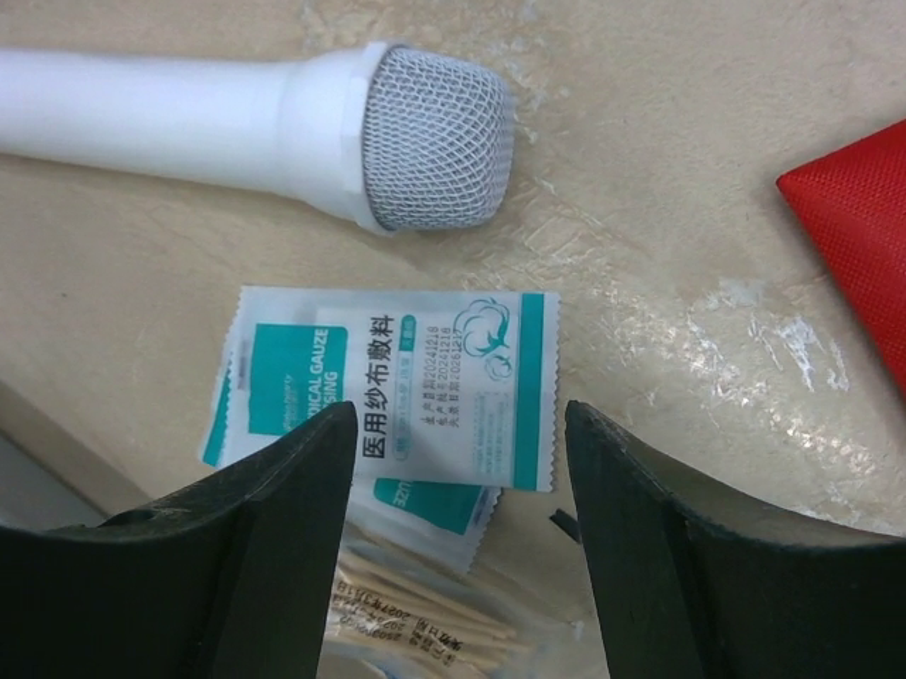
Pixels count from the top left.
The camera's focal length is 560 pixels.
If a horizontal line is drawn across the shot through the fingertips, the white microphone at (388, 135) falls above it.
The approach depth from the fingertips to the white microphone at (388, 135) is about 3.7 centimeters.
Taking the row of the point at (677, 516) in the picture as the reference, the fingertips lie above it.
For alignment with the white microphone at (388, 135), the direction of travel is left.
